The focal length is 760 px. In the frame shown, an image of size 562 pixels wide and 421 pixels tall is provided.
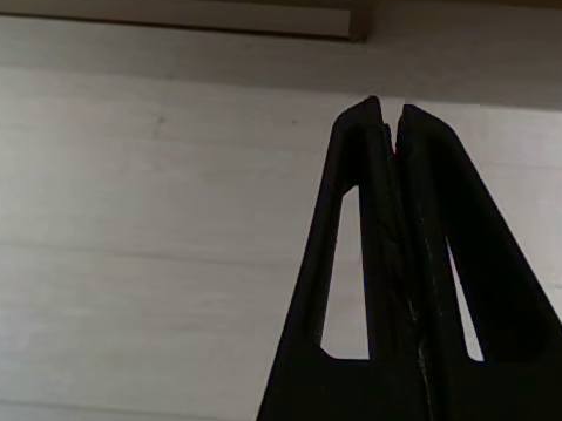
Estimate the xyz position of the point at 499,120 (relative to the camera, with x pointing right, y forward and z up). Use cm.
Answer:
(31.8, 107.7, 13.2)

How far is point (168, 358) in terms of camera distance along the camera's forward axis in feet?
2.711

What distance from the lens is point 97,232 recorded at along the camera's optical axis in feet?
3.061

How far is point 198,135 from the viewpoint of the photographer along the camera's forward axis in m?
1.042

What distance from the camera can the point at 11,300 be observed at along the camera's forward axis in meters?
0.871

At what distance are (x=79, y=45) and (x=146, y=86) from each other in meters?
0.146

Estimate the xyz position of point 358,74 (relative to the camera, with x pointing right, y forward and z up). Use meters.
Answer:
(0.118, 1.126, 0.206)

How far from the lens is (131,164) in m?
1.006

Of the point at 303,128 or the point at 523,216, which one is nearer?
the point at 523,216

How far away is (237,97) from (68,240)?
321mm

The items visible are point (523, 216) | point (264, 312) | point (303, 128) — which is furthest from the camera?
point (303, 128)

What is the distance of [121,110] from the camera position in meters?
1.075

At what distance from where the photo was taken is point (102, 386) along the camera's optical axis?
807mm

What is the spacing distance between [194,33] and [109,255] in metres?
0.433

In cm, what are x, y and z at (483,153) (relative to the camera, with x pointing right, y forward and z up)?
(28.0, 102.5, 8.0)

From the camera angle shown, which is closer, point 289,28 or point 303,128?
point 303,128

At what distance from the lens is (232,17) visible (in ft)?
3.822

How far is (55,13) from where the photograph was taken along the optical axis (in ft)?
3.921

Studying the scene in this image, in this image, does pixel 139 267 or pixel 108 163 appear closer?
pixel 139 267

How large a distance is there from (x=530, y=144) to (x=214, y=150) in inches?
17.41

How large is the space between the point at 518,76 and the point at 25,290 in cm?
75.3

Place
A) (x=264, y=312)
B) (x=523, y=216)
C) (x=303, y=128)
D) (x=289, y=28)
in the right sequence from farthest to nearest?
(x=289, y=28), (x=303, y=128), (x=523, y=216), (x=264, y=312)

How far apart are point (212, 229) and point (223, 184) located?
0.239 feet
